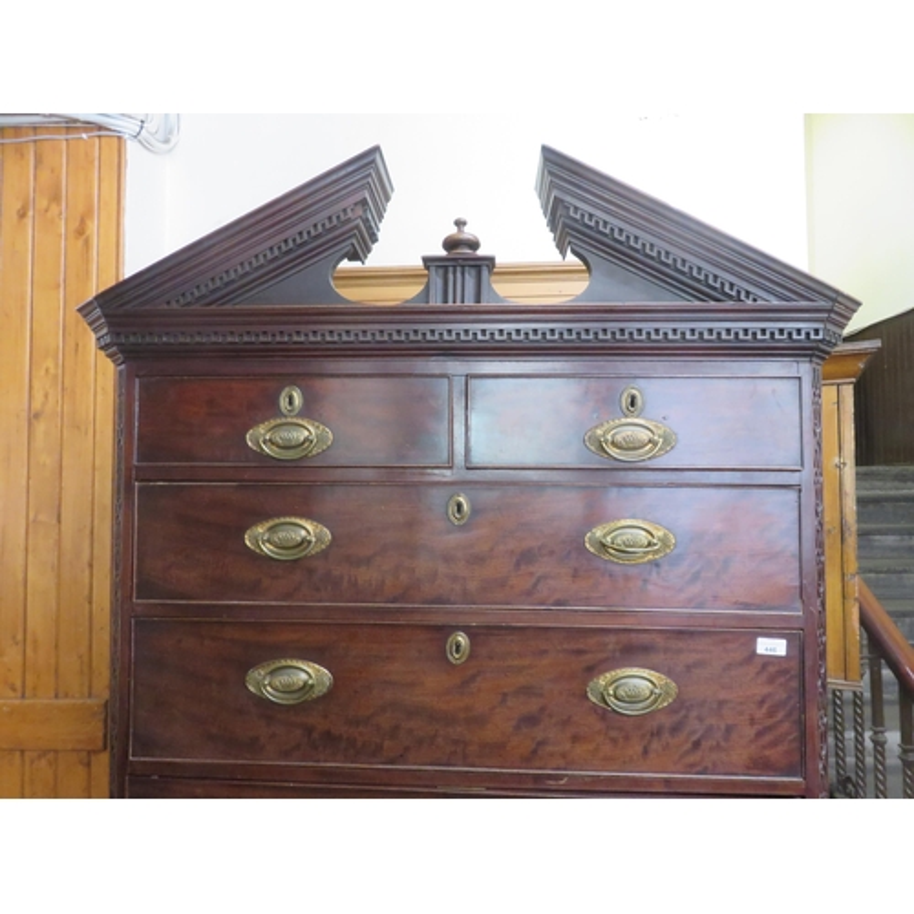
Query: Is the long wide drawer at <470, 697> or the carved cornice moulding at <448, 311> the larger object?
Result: the carved cornice moulding
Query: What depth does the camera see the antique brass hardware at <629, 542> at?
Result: 1.50 metres
